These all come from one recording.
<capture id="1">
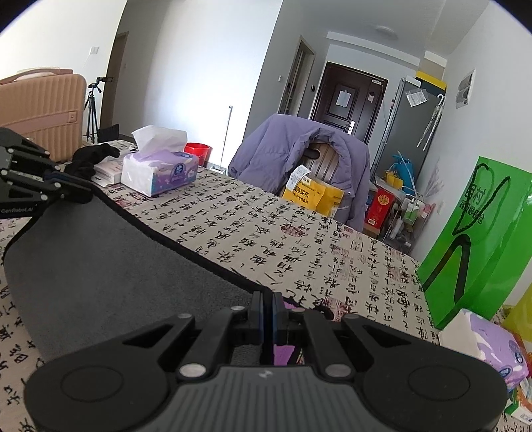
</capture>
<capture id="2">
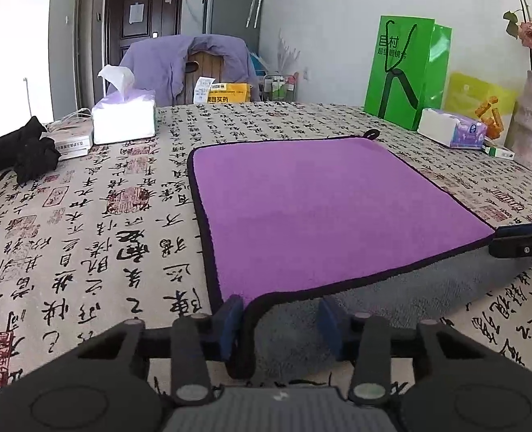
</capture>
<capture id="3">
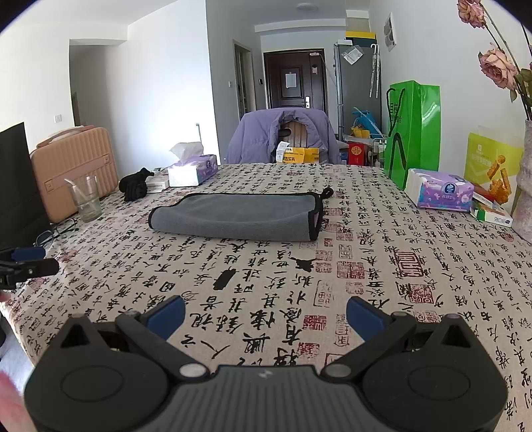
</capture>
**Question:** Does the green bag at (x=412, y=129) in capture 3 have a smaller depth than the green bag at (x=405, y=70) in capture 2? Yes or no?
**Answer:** yes

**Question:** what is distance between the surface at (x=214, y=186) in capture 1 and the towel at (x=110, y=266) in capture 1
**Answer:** approximately 0.34 meters

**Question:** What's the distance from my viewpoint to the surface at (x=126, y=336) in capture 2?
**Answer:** approximately 0.08 meters

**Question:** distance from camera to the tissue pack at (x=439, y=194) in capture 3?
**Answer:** approximately 0.41 meters

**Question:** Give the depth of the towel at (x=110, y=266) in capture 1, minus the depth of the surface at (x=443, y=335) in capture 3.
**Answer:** 0.19 meters

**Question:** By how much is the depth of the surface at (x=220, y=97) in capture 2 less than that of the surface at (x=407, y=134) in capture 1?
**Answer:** 1.49 meters

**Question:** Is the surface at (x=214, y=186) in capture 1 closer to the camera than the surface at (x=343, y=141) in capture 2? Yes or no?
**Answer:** no

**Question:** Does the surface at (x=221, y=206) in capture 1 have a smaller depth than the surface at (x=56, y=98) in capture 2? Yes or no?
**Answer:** yes

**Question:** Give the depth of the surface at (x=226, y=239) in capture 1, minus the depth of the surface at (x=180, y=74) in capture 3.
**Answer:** -2.11 meters

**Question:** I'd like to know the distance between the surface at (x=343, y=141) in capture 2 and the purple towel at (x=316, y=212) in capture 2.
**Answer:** approximately 0.23 meters

